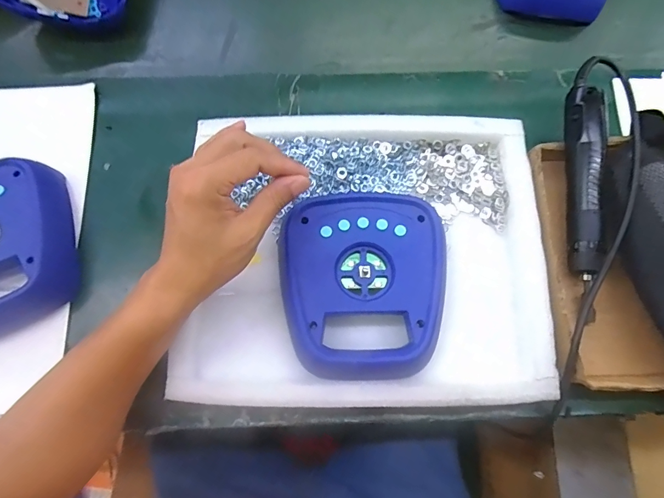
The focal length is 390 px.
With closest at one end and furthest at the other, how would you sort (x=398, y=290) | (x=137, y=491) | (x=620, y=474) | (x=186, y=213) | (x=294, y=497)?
1. (x=186, y=213)
2. (x=398, y=290)
3. (x=294, y=497)
4. (x=137, y=491)
5. (x=620, y=474)

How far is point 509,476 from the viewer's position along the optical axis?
74.3cm

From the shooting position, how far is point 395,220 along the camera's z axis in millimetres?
374

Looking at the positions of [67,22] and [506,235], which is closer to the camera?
[506,235]

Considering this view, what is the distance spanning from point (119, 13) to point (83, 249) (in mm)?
323

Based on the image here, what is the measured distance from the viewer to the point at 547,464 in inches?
23.92

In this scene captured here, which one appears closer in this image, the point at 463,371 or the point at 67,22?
the point at 463,371

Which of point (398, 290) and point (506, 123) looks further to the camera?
point (506, 123)

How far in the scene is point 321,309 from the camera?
35.1cm

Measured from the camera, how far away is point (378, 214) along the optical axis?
0.38m

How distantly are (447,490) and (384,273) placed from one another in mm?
312

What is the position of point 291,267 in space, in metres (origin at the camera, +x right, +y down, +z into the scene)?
(-0.038, 0.018, 0.366)

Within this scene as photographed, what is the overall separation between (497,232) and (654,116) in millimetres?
217

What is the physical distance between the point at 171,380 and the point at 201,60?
1.302 feet

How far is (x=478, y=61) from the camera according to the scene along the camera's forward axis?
0.51 metres

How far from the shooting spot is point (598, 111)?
40.3cm

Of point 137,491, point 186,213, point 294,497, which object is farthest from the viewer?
point 137,491

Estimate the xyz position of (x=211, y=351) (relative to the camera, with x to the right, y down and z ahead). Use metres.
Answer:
(-0.116, 0.099, 0.373)

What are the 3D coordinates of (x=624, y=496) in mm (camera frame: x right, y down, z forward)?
(610, 513, 804)

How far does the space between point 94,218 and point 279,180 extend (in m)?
0.27

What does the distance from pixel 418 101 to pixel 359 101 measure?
2.90 inches

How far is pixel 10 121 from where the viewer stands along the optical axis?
1.570 ft

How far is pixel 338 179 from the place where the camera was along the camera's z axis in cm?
41.6
